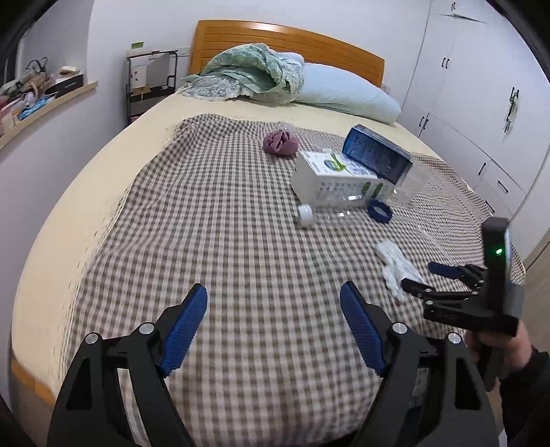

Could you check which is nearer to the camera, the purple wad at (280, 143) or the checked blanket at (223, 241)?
checked blanket
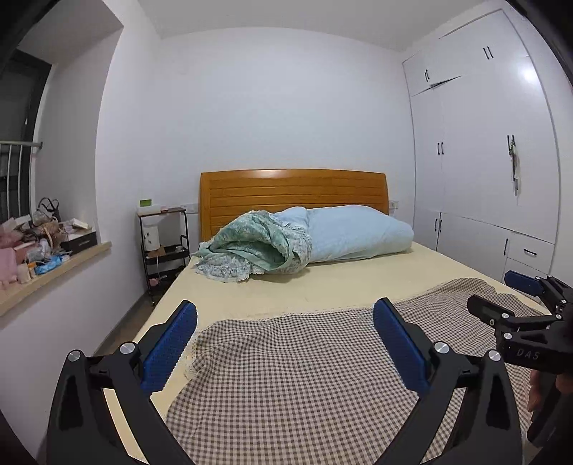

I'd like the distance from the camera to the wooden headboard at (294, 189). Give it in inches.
73.4
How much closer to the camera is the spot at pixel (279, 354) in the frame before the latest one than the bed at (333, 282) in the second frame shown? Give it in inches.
33.5
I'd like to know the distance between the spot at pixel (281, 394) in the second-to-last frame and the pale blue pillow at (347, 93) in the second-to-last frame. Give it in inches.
56.3
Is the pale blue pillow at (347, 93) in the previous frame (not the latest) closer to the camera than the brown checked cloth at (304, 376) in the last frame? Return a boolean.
false
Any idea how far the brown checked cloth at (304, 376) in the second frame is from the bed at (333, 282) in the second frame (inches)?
24.0
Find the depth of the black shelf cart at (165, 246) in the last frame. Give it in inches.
66.6
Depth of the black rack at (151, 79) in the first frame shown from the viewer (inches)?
45.6
